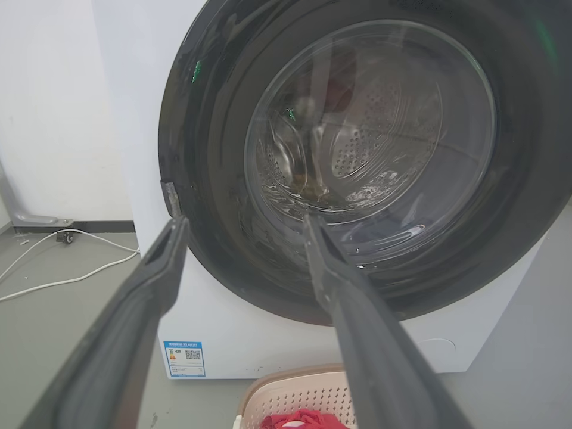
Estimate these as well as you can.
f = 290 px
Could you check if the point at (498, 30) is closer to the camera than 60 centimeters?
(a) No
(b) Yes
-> b
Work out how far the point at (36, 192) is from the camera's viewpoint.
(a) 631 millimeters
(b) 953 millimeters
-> b
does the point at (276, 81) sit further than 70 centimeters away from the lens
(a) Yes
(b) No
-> b
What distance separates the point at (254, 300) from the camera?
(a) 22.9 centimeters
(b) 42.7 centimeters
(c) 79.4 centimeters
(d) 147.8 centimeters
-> b
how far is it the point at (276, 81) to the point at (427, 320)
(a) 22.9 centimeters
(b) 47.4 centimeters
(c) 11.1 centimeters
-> b
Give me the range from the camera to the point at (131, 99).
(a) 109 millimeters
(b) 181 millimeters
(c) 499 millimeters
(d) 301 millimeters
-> d
